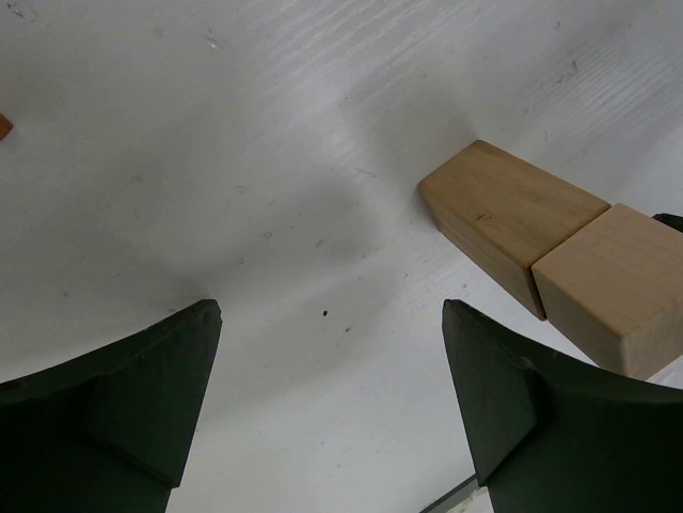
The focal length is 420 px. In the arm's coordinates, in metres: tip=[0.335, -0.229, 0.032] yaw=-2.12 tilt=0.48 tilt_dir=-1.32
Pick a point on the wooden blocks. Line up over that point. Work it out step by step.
Wooden blocks: pixel (501, 213)
Spot straight below the gripper: (313, 280)
Gap right in the picture ≈ 0.047 m
Gap up in the picture ≈ 0.040 m
Picture right, in the arm's axes = (cos(yaw), sin(yaw)) = (cos(-2.12), sin(-2.12)) = (-0.522, -0.853)
Picture up, in the arm's axes = (-sin(yaw), cos(yaw)) = (0.853, -0.522)
Move = gap right × picture right + gap up × picture up = 0.047 × (-0.522, -0.853) + 0.040 × (0.853, -0.522) = (0.010, -0.061) m
Target = tip + move = (0.335, -0.229) + (0.010, -0.061) = (0.345, -0.290) m
Distance to move = √(0.010² + (-0.061)²) = 0.062 m
Lined up before the move (within 0.02 m)? 0.062 ≥ 0.02, so no
